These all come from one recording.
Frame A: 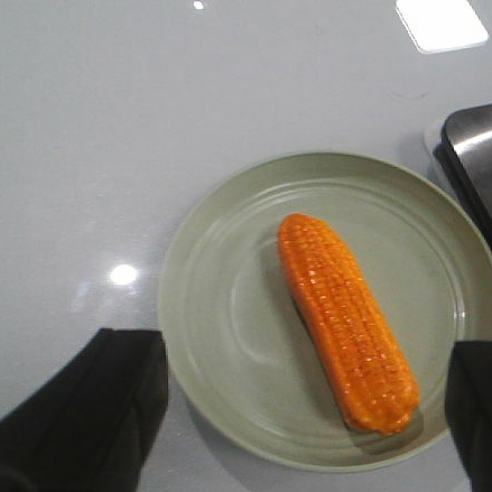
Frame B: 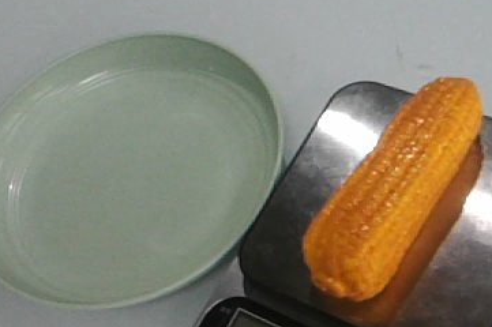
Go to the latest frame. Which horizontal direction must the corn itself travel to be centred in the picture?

left

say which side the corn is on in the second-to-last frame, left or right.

right

